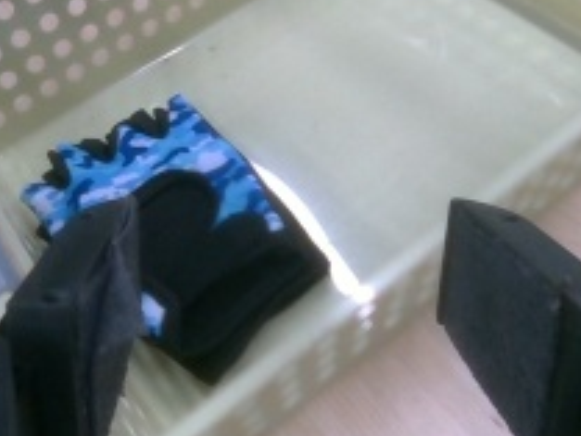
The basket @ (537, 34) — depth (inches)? Around 12.2 in
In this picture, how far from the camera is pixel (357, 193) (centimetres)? Around 27.2 cm
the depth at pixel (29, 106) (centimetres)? Around 29.0 cm
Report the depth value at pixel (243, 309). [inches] Around 8.7 in
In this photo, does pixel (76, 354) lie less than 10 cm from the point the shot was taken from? Yes
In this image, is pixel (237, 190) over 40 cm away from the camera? No
